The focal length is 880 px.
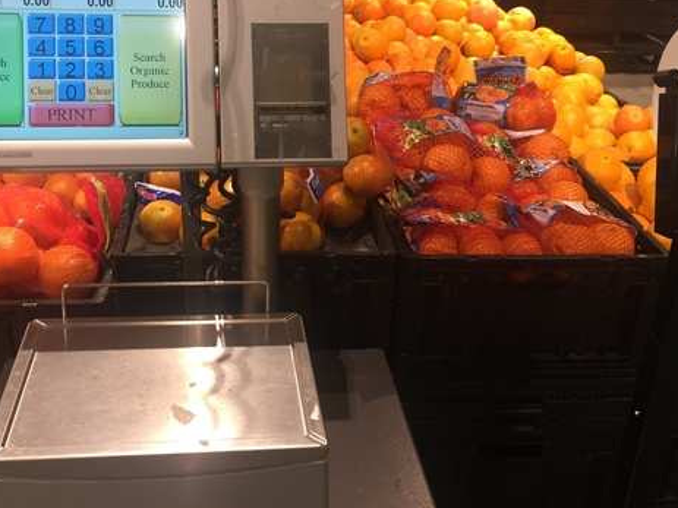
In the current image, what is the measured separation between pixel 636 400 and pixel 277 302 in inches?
32.4

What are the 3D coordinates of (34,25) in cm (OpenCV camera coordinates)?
(-40, -30, 113)

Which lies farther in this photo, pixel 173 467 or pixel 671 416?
pixel 671 416

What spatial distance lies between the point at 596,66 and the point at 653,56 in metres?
3.94

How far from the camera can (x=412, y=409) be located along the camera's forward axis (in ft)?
5.88

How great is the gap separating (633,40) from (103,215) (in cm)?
574

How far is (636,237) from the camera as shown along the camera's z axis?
183cm

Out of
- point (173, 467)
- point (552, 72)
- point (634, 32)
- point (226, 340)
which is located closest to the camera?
point (173, 467)

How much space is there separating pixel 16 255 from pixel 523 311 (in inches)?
37.7

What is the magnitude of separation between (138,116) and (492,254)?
811 mm

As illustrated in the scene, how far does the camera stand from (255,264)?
137cm

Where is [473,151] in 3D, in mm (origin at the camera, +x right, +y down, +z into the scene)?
(308, -235, 2006)

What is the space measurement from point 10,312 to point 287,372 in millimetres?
607

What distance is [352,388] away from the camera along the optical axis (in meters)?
1.46

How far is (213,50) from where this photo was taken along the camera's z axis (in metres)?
1.15

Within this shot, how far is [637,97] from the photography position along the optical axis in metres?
5.89

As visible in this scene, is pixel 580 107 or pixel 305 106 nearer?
pixel 305 106

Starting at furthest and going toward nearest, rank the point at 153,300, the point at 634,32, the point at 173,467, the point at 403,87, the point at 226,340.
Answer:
the point at 634,32
the point at 403,87
the point at 153,300
the point at 226,340
the point at 173,467

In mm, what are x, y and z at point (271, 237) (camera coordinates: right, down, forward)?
(-104, -25, 1354)

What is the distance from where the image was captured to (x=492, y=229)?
5.86 ft

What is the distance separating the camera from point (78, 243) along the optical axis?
5.33 feet

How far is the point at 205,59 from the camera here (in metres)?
1.15

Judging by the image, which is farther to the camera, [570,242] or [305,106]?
[570,242]
